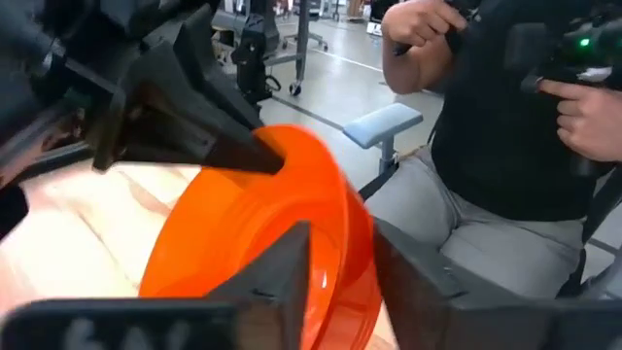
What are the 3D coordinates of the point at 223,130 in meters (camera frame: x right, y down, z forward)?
(-0.039, -0.021, 0.136)

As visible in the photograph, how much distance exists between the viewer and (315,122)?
2.532m

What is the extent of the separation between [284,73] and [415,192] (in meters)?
2.790

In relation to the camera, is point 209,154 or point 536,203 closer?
point 209,154

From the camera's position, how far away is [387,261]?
3.47 inches

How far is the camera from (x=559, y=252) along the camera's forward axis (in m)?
0.639

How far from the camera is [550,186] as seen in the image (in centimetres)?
60.6

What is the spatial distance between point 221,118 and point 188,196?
0.069m

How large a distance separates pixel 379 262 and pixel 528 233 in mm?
702

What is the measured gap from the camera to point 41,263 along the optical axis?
1.069ft

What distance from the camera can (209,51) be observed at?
14.8cm

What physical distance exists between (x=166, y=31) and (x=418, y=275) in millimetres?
146

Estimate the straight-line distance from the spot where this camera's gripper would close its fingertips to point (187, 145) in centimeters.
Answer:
8.2

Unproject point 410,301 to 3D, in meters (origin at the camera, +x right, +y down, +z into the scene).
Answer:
(0.023, 0.029, 0.074)

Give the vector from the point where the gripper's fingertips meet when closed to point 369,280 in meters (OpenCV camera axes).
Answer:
(0.010, 0.018, 0.003)

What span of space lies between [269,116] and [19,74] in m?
2.504

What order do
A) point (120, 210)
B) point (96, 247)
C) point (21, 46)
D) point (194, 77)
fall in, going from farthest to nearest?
point (120, 210), point (96, 247), point (194, 77), point (21, 46)

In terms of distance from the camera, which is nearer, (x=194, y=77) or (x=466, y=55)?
(x=194, y=77)

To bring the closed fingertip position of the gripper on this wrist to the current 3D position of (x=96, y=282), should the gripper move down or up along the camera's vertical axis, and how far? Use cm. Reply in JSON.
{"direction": "down", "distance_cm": 8.6}

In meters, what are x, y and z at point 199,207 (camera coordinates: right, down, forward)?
(-0.067, 0.017, 0.183)

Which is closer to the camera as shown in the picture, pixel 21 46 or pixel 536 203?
pixel 21 46

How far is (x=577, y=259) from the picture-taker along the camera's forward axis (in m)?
0.665

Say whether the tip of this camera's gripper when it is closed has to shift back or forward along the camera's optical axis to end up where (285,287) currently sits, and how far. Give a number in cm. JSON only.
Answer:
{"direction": "back", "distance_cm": 4.8}

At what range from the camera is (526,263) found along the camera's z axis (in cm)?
61.6

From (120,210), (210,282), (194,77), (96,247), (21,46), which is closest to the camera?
(21,46)

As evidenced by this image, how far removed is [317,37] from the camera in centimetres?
433.5

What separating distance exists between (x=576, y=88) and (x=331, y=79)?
3.193 metres
